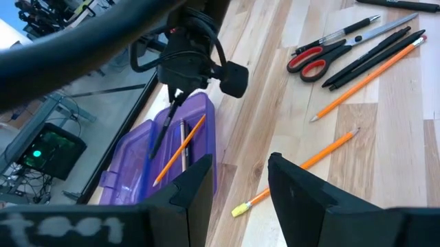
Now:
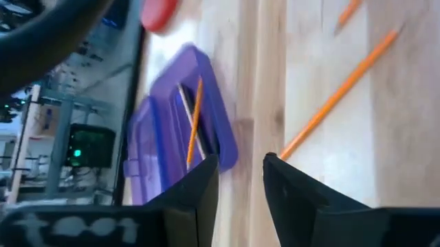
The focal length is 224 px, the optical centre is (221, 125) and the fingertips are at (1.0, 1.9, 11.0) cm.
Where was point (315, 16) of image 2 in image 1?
[303, 104]
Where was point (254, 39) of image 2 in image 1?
[255, 105]
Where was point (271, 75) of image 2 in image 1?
[260, 136]
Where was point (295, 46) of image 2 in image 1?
[284, 121]
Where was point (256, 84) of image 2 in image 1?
[246, 139]
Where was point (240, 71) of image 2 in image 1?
[237, 125]
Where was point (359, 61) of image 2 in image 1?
[325, 146]
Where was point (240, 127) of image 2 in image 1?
[224, 169]
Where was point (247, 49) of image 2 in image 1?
[247, 110]
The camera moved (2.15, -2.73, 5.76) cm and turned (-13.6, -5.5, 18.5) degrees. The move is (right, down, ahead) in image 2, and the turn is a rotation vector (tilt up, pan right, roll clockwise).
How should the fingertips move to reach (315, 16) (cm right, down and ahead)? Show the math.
Same point in image 1: (303, 104)
Lens distortion: small
Without the rotation = (303, 104) rotated by (13.6, 5.5, -18.5) degrees = (313, 15)
Disparity in x = 313 - 315 = -2 px, too small to triangulate
Estimated depth ~ 25.7 cm
Right of the camera ~ 10.9 cm
Down from the camera ~ -12.8 cm
Offset = (right, down, depth) - fingertips = (10.9, -12.8, 25.7) - (1.0, 1.9, 11.0) = (9.9, -14.7, 14.7) cm
Would closing now pinch that exact spot? no
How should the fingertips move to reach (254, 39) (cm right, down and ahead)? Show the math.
Same point in image 1: (255, 105)
Lens distortion: small
Without the rotation = (255, 105) rotated by (13.6, 5.5, -18.5) degrees = (262, 35)
Disparity in x = 262 - 254 = 8 px, too small to triangulate
Estimated depth ~ 31.6 cm
Right of the camera ~ 4.7 cm
Down from the camera ~ -12.3 cm
Offset = (right, down, depth) - fingertips = (4.7, -12.3, 31.6) - (1.0, 1.9, 11.0) = (3.7, -14.2, 20.6) cm
Would closing now pinch that exact spot? no
